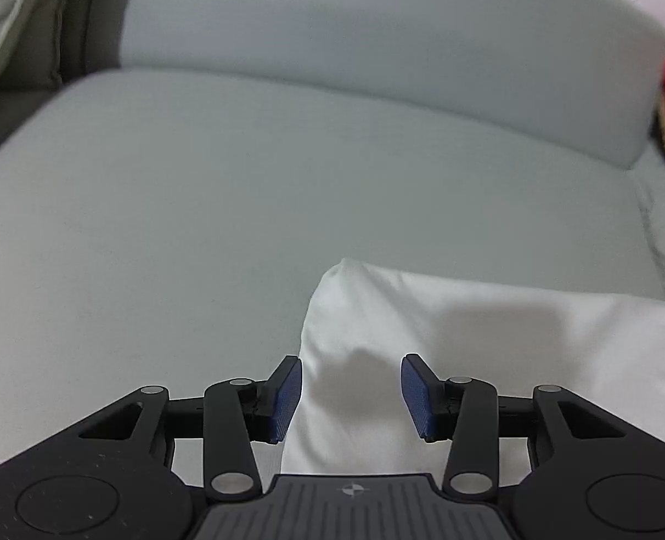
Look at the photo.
**the depth at the white cloth at x=543, y=352 (cm)? Return JSON.**
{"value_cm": 28.4}

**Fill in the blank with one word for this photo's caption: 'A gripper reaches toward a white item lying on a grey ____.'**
Sofa

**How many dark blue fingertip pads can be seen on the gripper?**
There are two dark blue fingertip pads.

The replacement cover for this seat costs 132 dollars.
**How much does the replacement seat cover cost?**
132 dollars

**Could you estimate how far the spot at x=468, y=107 is from the camera (cm)? Return JSON.**
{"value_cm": 48.4}

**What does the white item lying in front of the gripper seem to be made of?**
It seems to be made of soft fabric.

**Estimate the true distance between the sofa seat at x=187, y=221 and the white cloth at x=543, y=352. I need it in cm. Return JSON.**
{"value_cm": 30.4}

**How far does the sofa seat at x=187, y=221 lie from the point of view of this shot (cm)? Return JSON.**
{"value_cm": 32.1}

